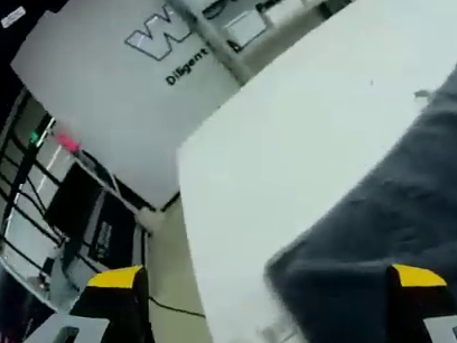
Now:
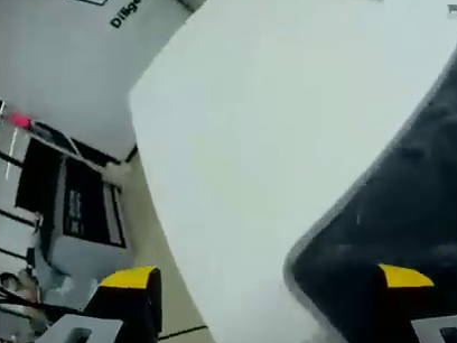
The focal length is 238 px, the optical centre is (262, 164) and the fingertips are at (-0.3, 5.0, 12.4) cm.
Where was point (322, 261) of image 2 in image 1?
[291, 269]
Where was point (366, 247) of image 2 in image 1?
[320, 262]
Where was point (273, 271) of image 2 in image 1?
[256, 270]
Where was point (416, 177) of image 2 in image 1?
[356, 217]
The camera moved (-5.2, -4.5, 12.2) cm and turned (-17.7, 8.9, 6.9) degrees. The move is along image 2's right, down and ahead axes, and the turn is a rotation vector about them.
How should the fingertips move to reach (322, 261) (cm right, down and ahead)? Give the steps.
Match in image 1: (291, 269)
Lens distortion: large, but it mostly cancels out here
Corrected for the turn = (291, 269) rotated by (17.7, -8.9, -6.9) degrees = (260, 187)
Disparity in y = 187 − 261 = -74 px
Pixels from centre = 187 − 164 = 23 px
Depth = (focal length × move down − pixels from centre × move ahead) ÷ disparity = (238 × (-4.5) − 23 × 12.2) ÷ (-74) = (-1071 − 280.6) ÷ (-74) = -1351.6 ÷ (-74) = 18.3 cm
Right of the camera ≈ 5.0 cm
Down from the camera ≈ 8.1 cm
Offset = (right, down, depth) − fingertips = (5.0, 8.1, 18.3) − (-0.3, 5.0, 12.4) = (5.3, 3.1, 5.9) cm
Between the fingers? no
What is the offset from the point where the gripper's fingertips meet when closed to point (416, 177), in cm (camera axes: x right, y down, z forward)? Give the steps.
Match in image 1: (356, 217)
Lens distortion: too large to triangulate
Depth ≈ 15.6 cm
Right of the camera ≈ 11.9 cm
Down from the camera ≈ 1.0 cm
Offset = (right, down, depth) − fingertips = (11.9, 1.0, 15.6) − (-0.3, 5.0, 12.4) = (12.2, -4.0, 3.2) cm
Between the fingers? no
